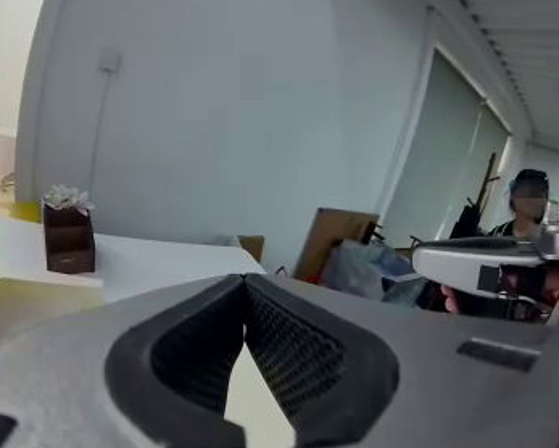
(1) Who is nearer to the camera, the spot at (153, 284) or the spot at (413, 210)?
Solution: the spot at (153, 284)
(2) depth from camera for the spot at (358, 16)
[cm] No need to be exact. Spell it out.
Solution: one hundred six centimetres
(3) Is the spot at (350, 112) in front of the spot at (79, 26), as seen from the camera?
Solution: no
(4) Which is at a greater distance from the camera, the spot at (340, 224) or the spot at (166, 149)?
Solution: the spot at (340, 224)
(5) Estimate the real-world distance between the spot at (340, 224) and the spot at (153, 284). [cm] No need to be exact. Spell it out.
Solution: one hundred thirty-eight centimetres
